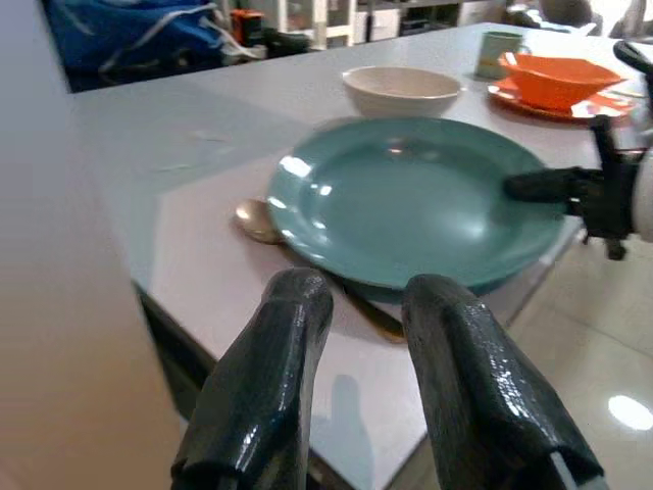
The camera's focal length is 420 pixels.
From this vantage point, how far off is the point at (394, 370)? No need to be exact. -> 243 mm
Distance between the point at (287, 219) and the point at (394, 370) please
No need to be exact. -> 140 mm
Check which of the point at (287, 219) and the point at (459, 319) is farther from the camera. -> The point at (287, 219)
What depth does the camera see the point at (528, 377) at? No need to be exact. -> 62 mm
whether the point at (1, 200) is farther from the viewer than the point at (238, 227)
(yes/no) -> No
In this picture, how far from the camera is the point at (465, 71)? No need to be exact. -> 768 mm
